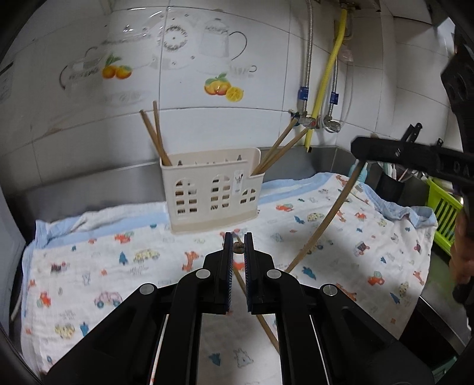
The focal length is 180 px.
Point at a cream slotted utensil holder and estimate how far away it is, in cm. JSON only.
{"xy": [212, 192], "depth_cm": 31.8}
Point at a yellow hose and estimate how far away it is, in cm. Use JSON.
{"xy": [326, 77], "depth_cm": 41.9}
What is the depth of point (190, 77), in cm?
32.4
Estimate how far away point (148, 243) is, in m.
0.302
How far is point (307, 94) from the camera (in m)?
0.440
